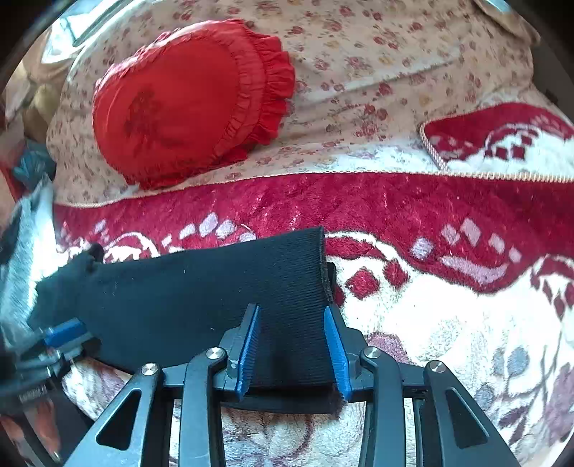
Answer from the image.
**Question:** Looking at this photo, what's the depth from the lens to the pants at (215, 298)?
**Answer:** 15.6cm

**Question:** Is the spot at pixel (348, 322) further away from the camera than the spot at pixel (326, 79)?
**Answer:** nope

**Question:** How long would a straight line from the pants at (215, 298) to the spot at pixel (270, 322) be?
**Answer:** 4.7cm

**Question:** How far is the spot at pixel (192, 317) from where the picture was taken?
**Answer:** 15.5cm

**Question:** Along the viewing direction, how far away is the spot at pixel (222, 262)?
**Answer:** 17.0cm

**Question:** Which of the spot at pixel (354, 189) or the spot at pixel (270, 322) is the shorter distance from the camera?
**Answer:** the spot at pixel (270, 322)

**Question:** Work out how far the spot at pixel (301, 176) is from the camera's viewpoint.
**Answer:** 24.2cm

